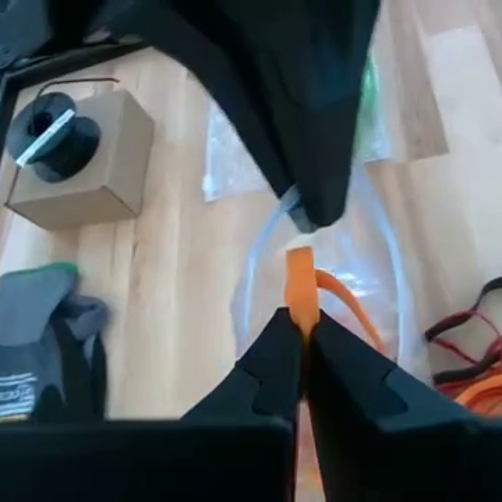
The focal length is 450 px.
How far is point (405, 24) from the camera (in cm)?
39.0
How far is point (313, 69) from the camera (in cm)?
10.9
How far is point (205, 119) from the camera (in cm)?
42.2
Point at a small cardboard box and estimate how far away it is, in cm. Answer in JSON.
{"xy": [98, 197], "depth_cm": 37.2}
